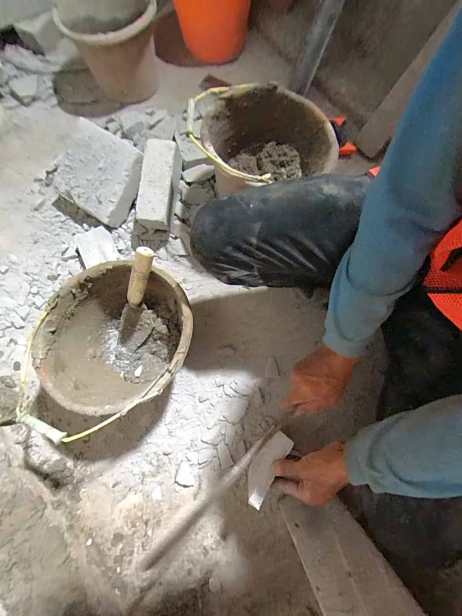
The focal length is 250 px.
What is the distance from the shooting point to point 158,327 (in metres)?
0.57

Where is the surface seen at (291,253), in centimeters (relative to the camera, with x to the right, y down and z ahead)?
(9.2, -8.3, 38.4)

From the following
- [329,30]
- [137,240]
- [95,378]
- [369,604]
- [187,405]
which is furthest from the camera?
[329,30]

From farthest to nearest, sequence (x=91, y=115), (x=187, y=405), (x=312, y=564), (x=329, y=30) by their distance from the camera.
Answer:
1. (x=91, y=115)
2. (x=329, y=30)
3. (x=187, y=405)
4. (x=312, y=564)

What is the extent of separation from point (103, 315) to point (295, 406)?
46.8 cm

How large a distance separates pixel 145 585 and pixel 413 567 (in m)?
0.51

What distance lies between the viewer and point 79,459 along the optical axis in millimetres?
569

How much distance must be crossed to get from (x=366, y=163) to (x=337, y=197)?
0.64 meters

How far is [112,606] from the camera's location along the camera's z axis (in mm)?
485

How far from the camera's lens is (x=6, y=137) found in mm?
839

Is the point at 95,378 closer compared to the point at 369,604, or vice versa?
the point at 369,604

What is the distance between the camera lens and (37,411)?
596mm

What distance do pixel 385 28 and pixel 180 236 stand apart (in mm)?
1007

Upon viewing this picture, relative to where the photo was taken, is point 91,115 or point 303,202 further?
point 91,115

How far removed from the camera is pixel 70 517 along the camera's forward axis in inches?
21.32

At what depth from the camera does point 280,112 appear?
600 mm

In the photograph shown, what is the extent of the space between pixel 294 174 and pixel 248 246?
39.1cm

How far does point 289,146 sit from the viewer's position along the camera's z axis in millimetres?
645

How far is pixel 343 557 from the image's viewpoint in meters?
0.39

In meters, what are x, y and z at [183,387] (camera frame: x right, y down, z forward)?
(-0.116, 0.195, 0.612)

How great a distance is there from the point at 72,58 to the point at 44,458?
52.20 inches

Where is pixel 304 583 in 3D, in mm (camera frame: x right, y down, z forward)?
(147, 546, 498)

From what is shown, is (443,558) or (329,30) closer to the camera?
(443,558)
